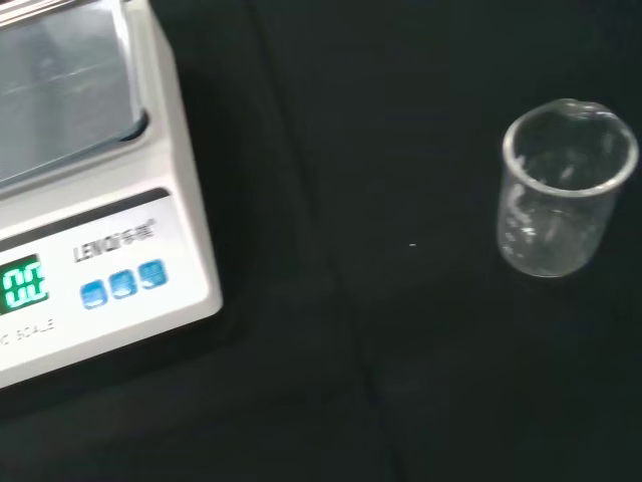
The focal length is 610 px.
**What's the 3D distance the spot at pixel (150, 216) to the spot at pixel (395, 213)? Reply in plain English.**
I get 5.4 in.

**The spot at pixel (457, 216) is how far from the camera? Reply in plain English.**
13.8 in, roughly.

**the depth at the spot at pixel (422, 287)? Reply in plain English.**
Roughly 13.0 in from the viewpoint.

